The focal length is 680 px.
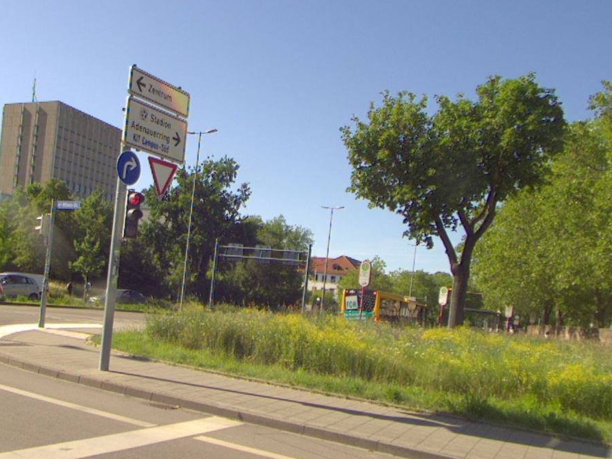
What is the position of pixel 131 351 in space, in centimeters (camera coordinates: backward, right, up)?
(-1424, -379, -255)

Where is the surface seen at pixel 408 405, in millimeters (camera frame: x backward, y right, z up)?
(-11704, 1691, -2886)

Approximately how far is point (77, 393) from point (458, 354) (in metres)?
9.36

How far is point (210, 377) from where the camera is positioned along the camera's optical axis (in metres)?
12.5

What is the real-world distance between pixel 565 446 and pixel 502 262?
45808 mm

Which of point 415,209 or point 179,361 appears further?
point 415,209

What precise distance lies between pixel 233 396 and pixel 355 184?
17.6 m

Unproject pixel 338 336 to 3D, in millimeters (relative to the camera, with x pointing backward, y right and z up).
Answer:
(-15163, 678, -2293)

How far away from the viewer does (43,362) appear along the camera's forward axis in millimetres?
11787

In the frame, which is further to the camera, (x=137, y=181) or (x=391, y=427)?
(x=137, y=181)

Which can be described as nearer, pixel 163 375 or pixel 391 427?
pixel 391 427

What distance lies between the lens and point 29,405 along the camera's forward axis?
316 inches

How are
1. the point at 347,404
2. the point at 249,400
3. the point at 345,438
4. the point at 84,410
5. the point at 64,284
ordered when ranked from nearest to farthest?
the point at 84,410, the point at 345,438, the point at 249,400, the point at 347,404, the point at 64,284

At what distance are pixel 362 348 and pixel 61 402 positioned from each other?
718 centimetres

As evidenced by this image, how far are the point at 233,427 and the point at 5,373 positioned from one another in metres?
4.34

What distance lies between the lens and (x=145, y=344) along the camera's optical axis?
14.5 metres

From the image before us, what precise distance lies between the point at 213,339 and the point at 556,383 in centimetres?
682

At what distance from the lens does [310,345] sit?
14.3 m

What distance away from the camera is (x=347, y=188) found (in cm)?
2817

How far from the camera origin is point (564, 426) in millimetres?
11028

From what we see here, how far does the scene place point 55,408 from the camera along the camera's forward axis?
8.14m

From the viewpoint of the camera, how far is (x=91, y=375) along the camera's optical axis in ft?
36.1

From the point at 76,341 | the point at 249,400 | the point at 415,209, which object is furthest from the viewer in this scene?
the point at 415,209
